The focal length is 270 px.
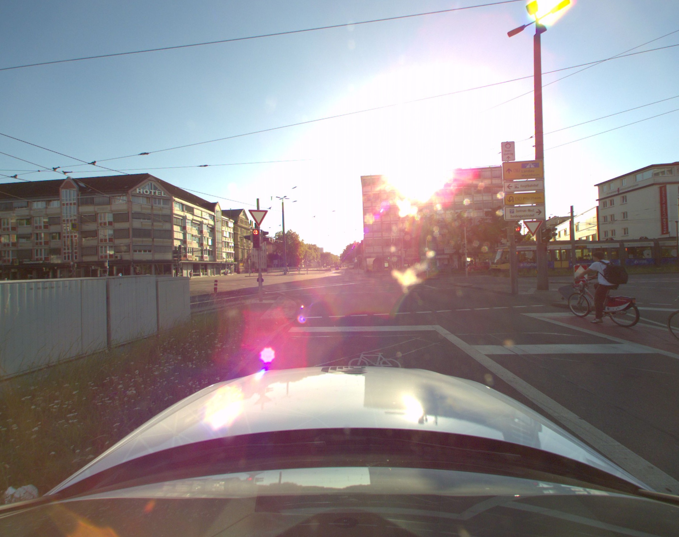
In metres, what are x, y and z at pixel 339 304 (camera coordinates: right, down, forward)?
(0.01, 1.38, 10.53)

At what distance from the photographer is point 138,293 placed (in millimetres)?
4672

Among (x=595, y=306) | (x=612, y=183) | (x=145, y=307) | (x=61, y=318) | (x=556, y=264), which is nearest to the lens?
(x=61, y=318)

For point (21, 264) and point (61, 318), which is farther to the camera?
point (21, 264)

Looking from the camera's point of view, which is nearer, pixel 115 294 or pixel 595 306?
pixel 115 294

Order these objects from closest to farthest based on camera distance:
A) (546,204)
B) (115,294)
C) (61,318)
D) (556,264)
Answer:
(61,318), (115,294), (546,204), (556,264)

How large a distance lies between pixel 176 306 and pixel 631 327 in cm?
992

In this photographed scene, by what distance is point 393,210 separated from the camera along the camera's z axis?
179 feet

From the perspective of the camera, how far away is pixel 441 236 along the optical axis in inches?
2105

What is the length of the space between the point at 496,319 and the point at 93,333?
8.39m

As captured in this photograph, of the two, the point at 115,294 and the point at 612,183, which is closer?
the point at 115,294

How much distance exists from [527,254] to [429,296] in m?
22.6

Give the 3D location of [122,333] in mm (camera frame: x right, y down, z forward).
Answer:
(-3459, 1015, 4367)

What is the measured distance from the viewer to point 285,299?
12.5m

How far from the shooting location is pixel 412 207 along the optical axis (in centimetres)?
5399

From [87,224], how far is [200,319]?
64183 millimetres

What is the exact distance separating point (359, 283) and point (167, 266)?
156 feet

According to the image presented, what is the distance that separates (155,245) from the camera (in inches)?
2038

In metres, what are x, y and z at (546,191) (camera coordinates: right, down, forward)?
(11.01, -4.04, 14.30)

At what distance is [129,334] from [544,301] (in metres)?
12.3

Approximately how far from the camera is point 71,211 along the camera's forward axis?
50306 mm

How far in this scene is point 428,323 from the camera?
697 cm

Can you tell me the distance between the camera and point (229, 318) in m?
5.35
